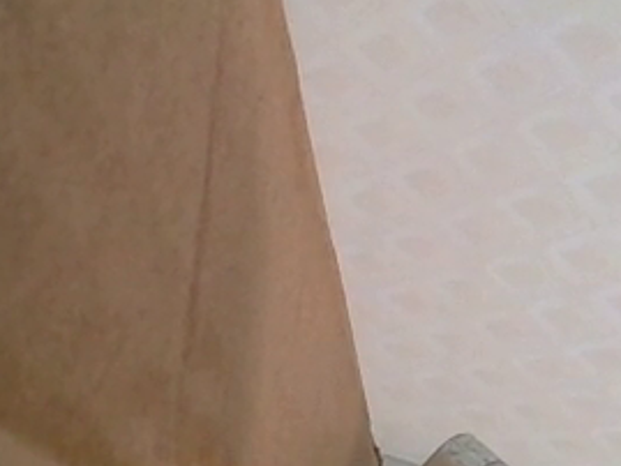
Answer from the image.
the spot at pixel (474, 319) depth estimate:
68.4 cm
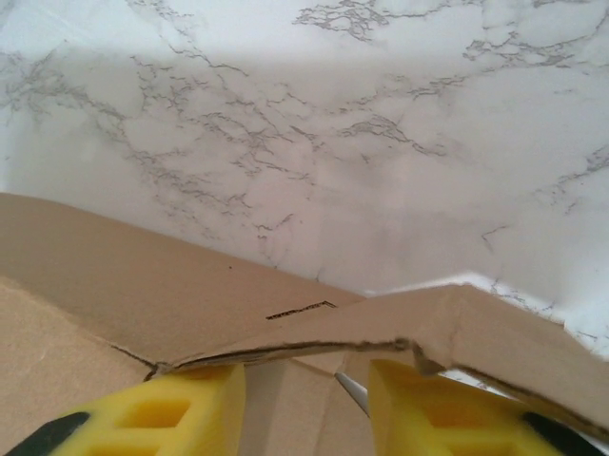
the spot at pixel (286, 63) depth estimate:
25.9 cm
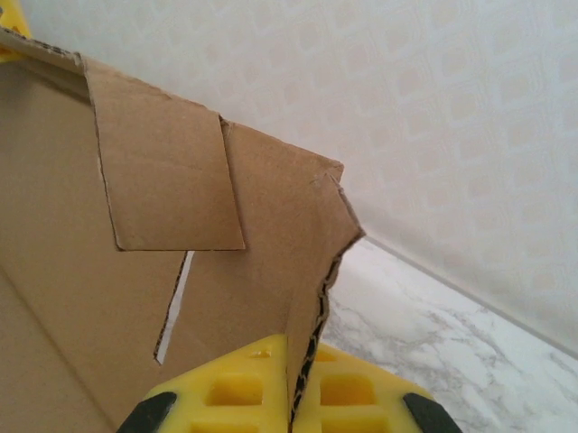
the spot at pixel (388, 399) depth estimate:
6.2 cm
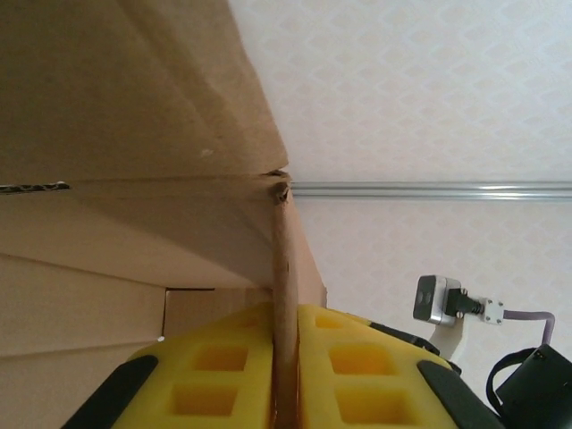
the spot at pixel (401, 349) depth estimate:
6.8 cm
